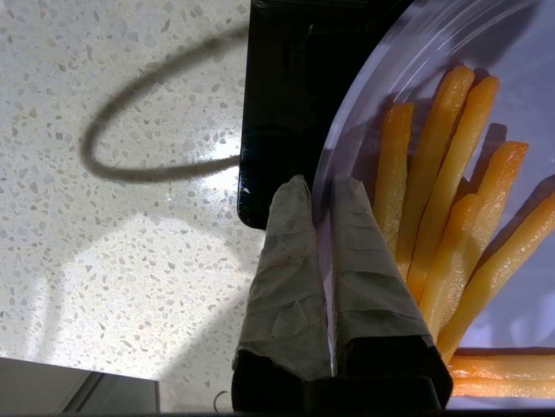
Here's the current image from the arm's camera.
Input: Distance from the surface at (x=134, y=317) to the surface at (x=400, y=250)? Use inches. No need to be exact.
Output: 5 inches
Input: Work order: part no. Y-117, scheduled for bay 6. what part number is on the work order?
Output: The part number is Y-117.
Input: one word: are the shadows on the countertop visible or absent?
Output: Visible
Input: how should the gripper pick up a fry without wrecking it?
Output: Close gently around the middle of a single fry with low force, since it's soft and can squash or break.
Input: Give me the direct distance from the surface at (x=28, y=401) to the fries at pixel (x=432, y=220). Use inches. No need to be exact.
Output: 38 inches
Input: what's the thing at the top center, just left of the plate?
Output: It's a flat, glossy black object with a rounded corner, lying on the speckled surface.
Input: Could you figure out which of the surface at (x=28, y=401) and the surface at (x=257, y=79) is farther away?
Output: the surface at (x=28, y=401)
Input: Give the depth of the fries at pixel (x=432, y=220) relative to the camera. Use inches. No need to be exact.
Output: 5 inches
